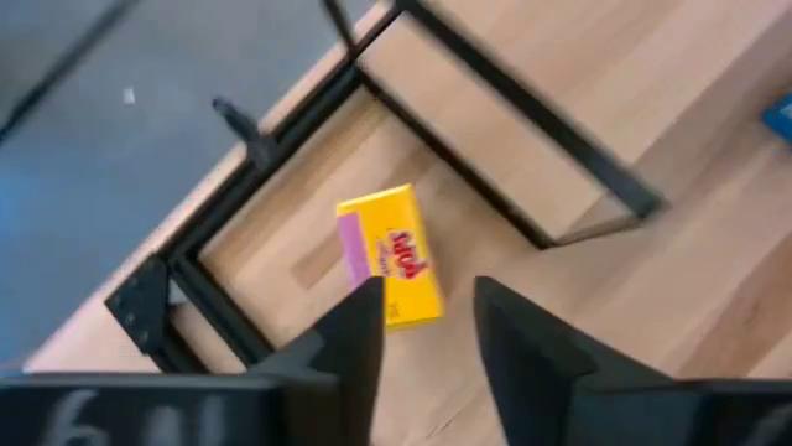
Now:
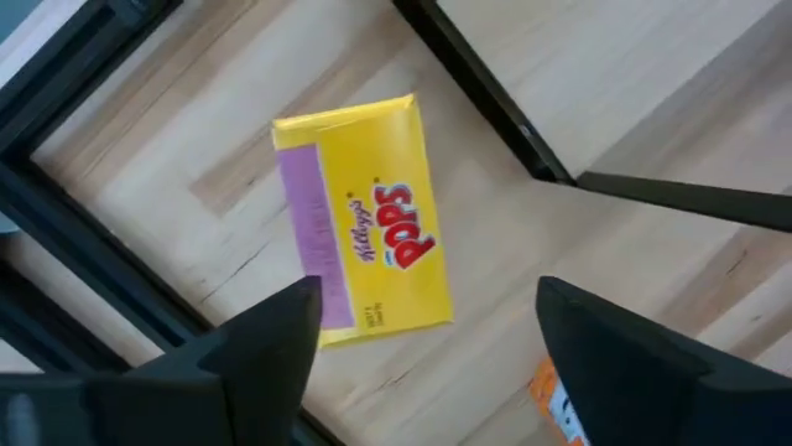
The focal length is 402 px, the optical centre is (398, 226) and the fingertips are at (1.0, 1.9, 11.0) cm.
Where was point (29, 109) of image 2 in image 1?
[202, 226]
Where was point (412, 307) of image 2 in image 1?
[415, 306]
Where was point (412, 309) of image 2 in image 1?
[416, 307]
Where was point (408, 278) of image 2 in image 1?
[412, 286]
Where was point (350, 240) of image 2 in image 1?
[377, 264]
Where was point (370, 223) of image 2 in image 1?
[388, 253]
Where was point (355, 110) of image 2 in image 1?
[380, 196]
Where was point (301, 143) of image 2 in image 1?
[349, 211]
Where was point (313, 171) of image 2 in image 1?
[358, 228]
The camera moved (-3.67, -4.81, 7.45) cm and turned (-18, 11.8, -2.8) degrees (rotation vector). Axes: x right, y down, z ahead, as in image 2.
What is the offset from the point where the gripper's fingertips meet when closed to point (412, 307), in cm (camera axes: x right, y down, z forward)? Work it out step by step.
In image 1: (415, 306)
Lens distortion: small
With the camera's turn undone = (415, 306) rotated by (18, -11.8, 2.8) degrees = (330, 177)
Shift in y = 177 − 307 = -130 px
Pixels from centre = 177 − 226 = -49 px
Depth = (focal length × move down − pixels from centre × move ahead) ÷ shift = (402 × (-4.81) − (-49) × 7.45) ÷ (-130) = (-1933.62 − (-365.05)) ÷ (-130) = -1568.57 ÷ (-130) = 12.1 cm
Right of the camera = (x − centre x) × depth ÷ focal length = (412 − 398) × 12.1 ÷ 402 = 0.4 cm
Down from the camera = (y − centre y) × depth ÷ focal length = (307 − 226) × 12.1 ÷ 402 = 2.4 cm
From the fingertips = (right, down, depth) − fingertips = (0.4, 2.4, 12.1) − (1.0, 1.9, 11.0) = (-0.6, 0.5, 1.1) cm
Between the fingers? maybe
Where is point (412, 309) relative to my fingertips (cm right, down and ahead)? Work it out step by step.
In image 1: (416, 307)
Lens distortion: small
With the camera's turn undone = (416, 307) rotated by (18, -11.8, 2.8) degrees = (331, 178)
Shift in y = 178 − 309 = -131 px
Pixels from centre = 178 − 226 = -48 px
Depth = (focal length × move down − pixels from centre × move ahead) ÷ shift = (402 × (-4.81) − (-48) × 7.45) ÷ (-131) = (-1933.62 − (-357.6)) ÷ (-131) = -1576.02 ÷ (-131) = 12.0 cm
Right of the camera = (x − centre x) × depth ÷ focal length = (412 − 398) × 12.0 ÷ 402 = 0.4 cm
Down from the camera = (y − centre y) × depth ÷ focal length = (309 − 226) × 12.0 ÷ 402 = 2.5 cm
From the fingertips = (right, down, depth) − fingertips = (0.4, 2.5, 12.0) − (1.0, 1.9, 11.0) = (-0.6, 0.6, 1.0) cm
Between the fingers? maybe
